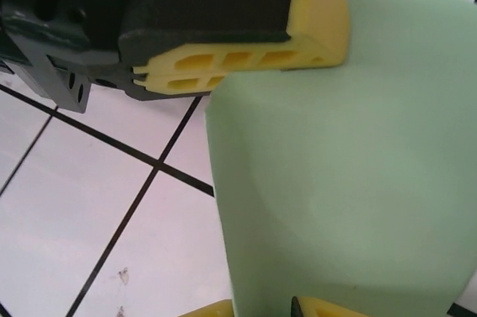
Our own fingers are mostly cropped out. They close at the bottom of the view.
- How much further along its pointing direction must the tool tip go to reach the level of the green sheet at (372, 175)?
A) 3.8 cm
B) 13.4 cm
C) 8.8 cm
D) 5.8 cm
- A
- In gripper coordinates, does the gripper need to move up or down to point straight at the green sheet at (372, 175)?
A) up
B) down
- A
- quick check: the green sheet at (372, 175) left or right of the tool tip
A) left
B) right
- B
